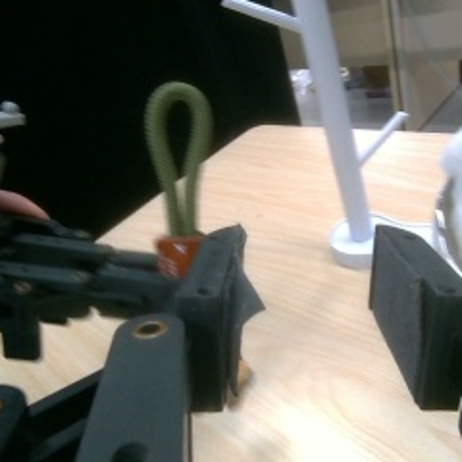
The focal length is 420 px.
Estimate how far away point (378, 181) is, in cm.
45.0
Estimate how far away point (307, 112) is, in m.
2.023
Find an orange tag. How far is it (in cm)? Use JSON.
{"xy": [176, 247], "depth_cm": 18.9}
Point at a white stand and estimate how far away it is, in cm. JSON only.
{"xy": [351, 235], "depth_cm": 36.1}
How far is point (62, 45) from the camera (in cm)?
88.2
